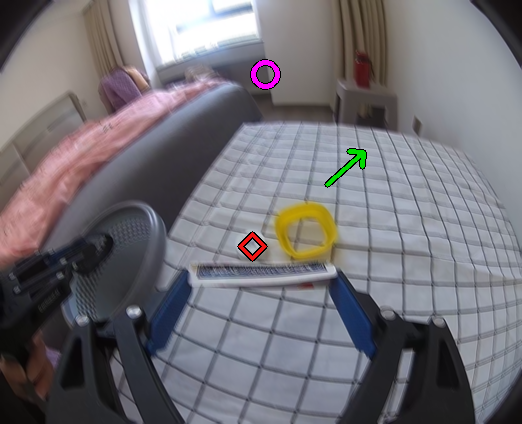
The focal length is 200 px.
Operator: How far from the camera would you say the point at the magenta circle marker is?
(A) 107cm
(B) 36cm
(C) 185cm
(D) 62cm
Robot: C
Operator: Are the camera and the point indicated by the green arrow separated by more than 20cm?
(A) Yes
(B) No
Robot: A
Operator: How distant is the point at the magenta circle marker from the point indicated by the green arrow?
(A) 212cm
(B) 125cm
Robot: A
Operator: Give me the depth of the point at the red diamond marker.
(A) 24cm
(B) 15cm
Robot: A
